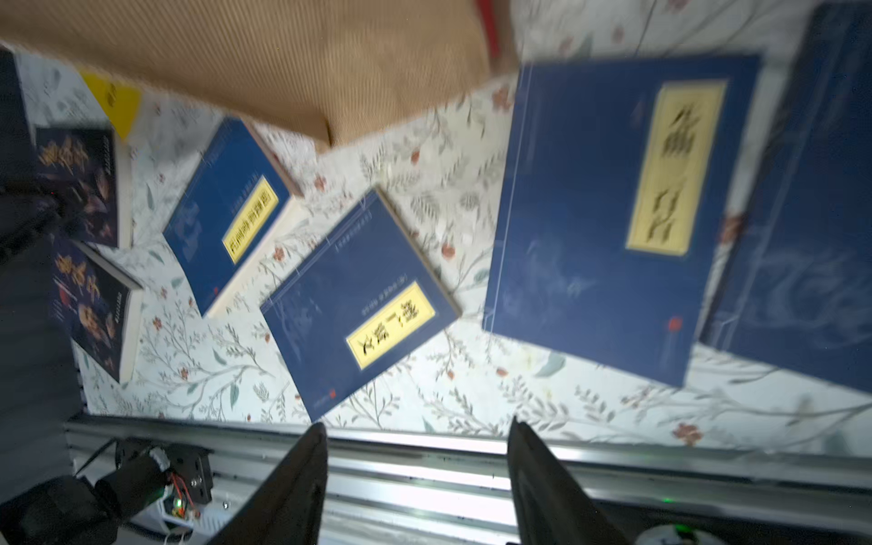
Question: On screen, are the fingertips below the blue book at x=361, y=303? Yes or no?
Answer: Yes.

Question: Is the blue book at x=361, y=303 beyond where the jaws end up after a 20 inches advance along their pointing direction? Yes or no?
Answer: no

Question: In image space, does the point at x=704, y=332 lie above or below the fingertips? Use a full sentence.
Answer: In the photo, the point at x=704, y=332 is above the fingertips.

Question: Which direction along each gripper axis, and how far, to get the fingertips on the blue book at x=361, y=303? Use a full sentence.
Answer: The hand-frame displacement from the fingertips to the blue book at x=361, y=303 is 2.4 inches left, 2.8 inches down and 7.2 inches forward.

